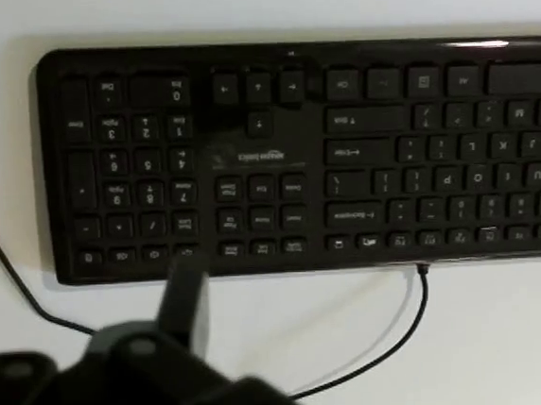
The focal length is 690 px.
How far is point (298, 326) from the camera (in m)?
0.464
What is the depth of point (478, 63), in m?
0.407
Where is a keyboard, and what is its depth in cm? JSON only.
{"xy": [286, 157], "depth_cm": 40.7}
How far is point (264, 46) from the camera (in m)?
0.391
